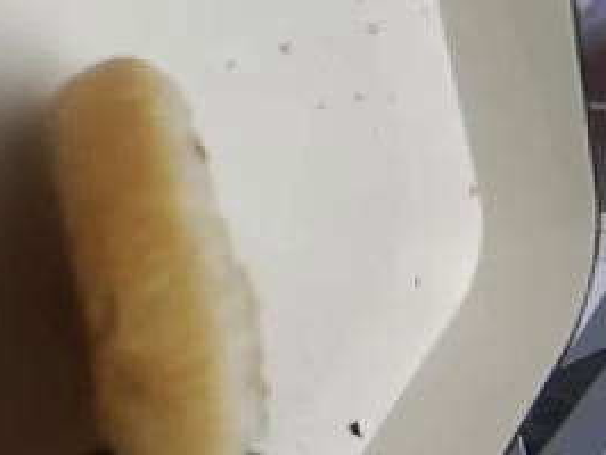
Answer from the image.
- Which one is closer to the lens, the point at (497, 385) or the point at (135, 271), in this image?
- The point at (135, 271).
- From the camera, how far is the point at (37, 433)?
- Approximately 16.0 cm.
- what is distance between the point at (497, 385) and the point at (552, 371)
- Approximately 1.3 cm.
